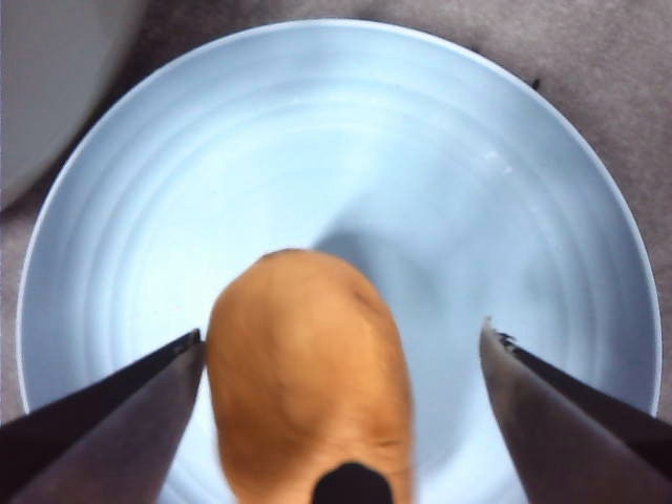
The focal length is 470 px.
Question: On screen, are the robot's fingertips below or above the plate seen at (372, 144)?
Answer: Below.

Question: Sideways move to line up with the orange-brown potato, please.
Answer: Left by 0.008 meters.

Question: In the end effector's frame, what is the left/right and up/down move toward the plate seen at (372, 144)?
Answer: Right by 0.010 meters and up by 0.047 meters.

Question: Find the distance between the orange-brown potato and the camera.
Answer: 0.111 meters.

